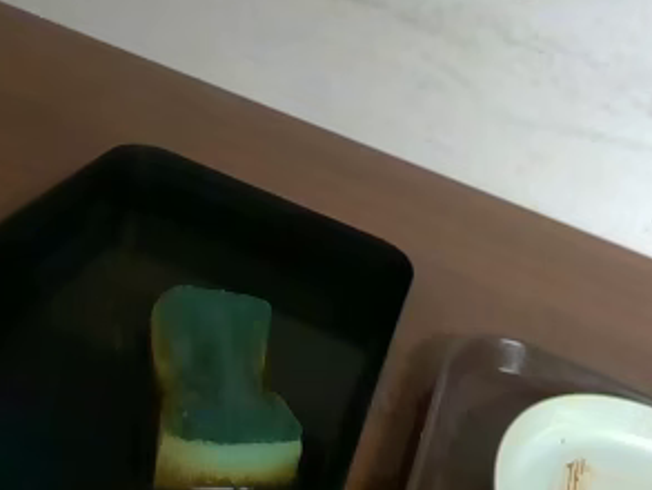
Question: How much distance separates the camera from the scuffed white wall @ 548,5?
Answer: In camera coordinates, the scuffed white wall @ 548,5 has a depth of 55.3 centimeters.

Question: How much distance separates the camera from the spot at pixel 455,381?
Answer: In camera coordinates, the spot at pixel 455,381 has a depth of 39.4 centimeters.

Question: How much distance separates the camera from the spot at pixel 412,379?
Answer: In camera coordinates, the spot at pixel 412,379 has a depth of 38.9 centimeters.

